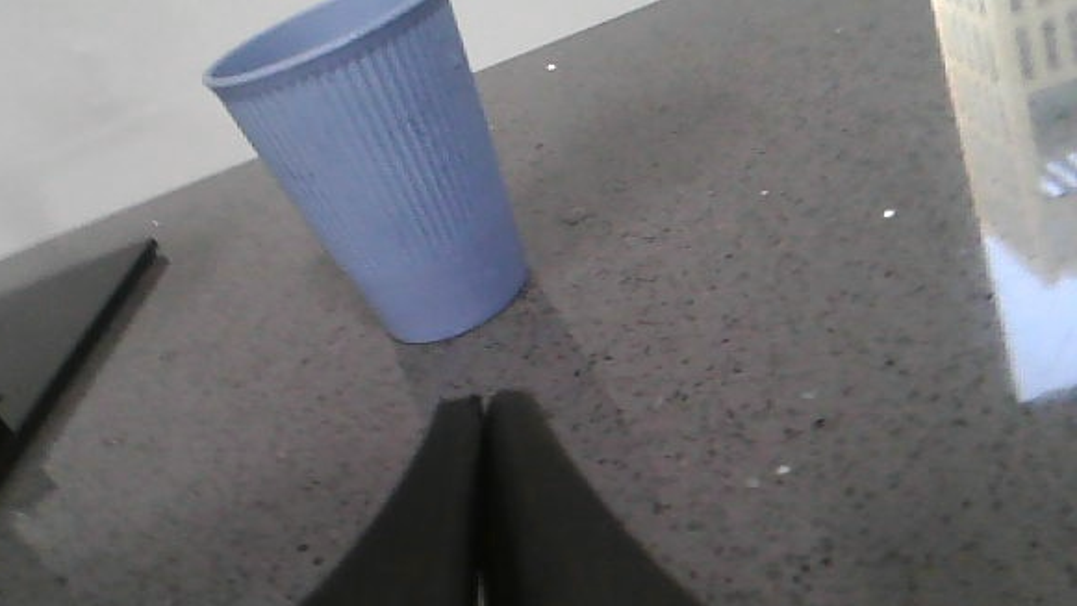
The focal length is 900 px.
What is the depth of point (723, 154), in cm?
34.7
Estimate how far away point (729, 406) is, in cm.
22.5
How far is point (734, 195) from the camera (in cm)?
31.6
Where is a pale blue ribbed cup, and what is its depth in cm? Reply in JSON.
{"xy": [375, 162], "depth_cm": 26.7}
